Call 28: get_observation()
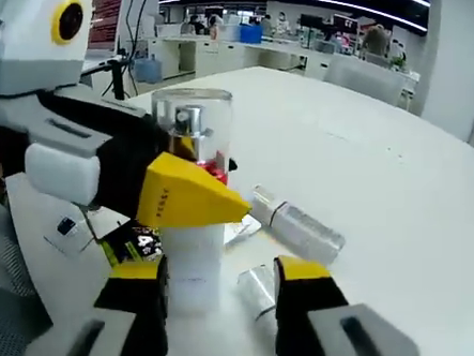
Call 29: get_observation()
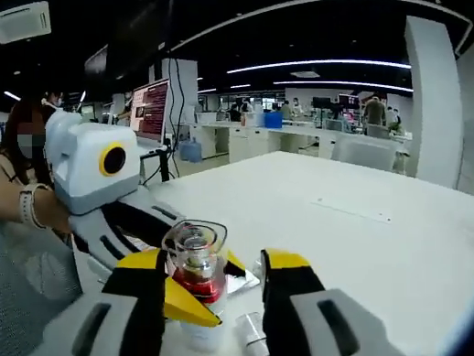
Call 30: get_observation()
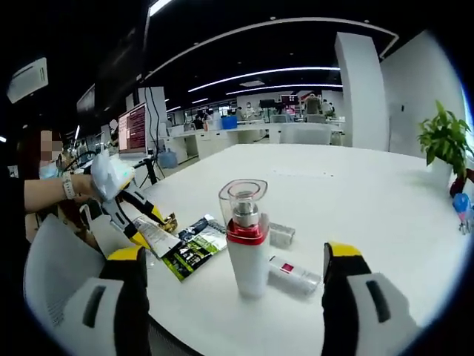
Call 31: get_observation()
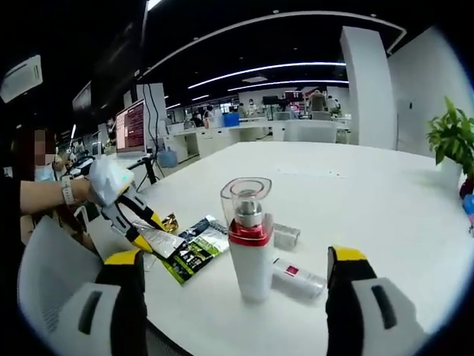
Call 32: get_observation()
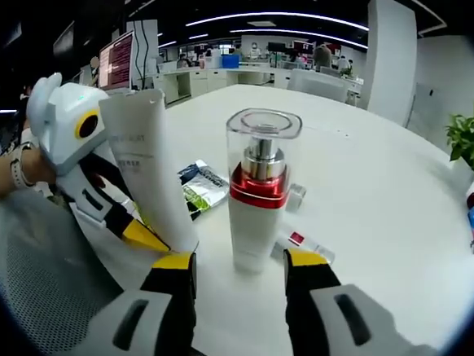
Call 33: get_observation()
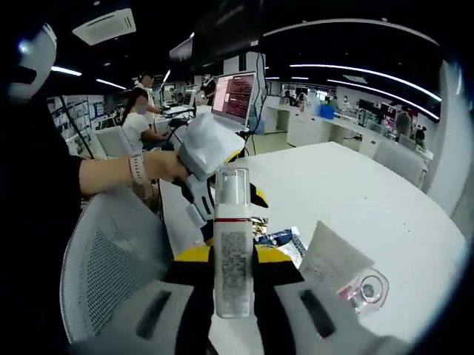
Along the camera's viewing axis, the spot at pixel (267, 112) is 3.320 meters out.
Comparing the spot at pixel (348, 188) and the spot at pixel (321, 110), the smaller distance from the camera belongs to the spot at pixel (348, 188).
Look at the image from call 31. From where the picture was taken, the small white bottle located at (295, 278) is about 0.168 meters away.
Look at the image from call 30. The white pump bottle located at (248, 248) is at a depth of 0.130 meters.
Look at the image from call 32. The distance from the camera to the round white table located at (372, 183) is 0.279 meters.
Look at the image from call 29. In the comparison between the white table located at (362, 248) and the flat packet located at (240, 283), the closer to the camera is the flat packet.
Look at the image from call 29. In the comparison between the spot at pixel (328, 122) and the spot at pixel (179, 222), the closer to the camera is the spot at pixel (179, 222).
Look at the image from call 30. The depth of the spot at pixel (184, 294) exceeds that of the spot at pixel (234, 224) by 0.046 meters.
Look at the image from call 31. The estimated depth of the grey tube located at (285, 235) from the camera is 0.252 meters.
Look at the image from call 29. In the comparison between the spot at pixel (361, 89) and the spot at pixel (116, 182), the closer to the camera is the spot at pixel (116, 182).
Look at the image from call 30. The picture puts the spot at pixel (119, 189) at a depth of 0.205 meters.
